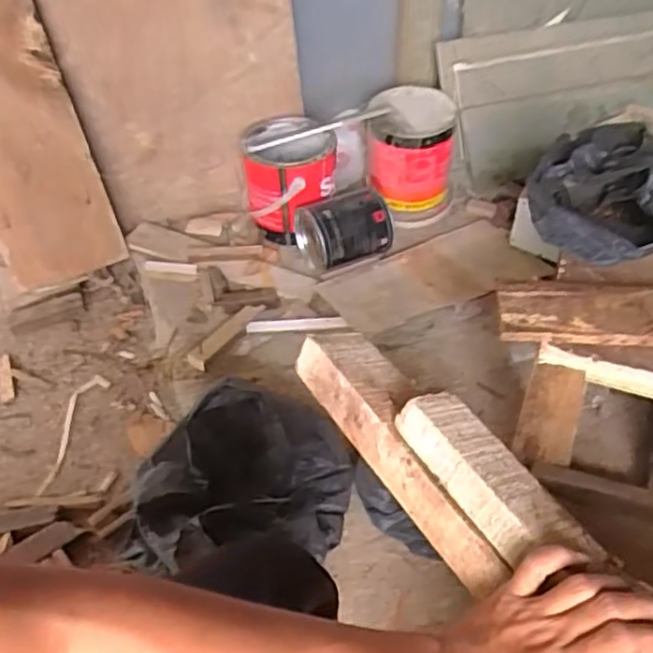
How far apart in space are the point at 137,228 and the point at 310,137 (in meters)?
0.331

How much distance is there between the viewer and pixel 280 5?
1114 millimetres

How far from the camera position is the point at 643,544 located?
81.1 centimetres

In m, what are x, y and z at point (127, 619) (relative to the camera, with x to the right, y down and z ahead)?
(-0.099, 0.147, 0.354)

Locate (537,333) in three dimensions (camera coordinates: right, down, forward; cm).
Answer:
(21.6, 0.7, 71.7)

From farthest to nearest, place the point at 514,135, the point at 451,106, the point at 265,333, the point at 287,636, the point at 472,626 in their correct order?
the point at 514,135
the point at 451,106
the point at 265,333
the point at 472,626
the point at 287,636

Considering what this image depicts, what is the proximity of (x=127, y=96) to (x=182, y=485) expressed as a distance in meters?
0.622

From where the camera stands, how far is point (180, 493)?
806mm

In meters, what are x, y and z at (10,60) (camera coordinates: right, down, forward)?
(-0.440, -0.371, 1.000)

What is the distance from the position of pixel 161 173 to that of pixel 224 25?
0.257 m

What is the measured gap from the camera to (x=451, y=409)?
56.5cm

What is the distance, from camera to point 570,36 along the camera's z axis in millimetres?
1313

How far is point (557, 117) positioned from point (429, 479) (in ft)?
3.287

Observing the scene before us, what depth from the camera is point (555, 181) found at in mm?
884

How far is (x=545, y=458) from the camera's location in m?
0.829

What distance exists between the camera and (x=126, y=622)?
0.353 metres

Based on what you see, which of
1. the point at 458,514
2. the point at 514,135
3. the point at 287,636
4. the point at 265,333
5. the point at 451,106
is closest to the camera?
the point at 287,636

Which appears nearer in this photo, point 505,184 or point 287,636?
point 287,636

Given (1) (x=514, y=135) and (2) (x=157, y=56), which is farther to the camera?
(1) (x=514, y=135)

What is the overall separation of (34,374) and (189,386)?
249 mm

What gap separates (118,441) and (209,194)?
1.577 feet

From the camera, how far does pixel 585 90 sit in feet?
4.333
